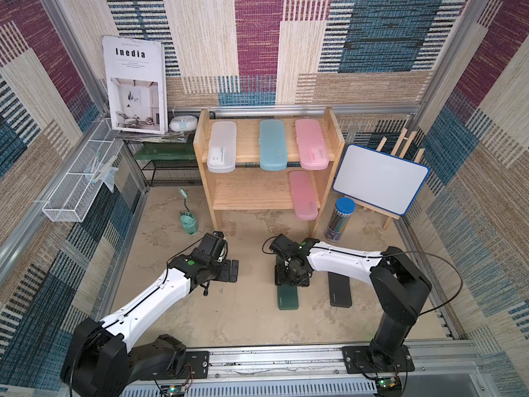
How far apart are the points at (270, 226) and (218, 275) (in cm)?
40.1
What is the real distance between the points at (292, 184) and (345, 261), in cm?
42.0
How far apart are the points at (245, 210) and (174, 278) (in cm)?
60.2
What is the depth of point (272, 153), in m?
0.68
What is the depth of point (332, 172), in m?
0.74
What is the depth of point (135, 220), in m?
1.17
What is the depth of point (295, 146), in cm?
72.4
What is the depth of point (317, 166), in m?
0.67
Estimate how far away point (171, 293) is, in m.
0.52
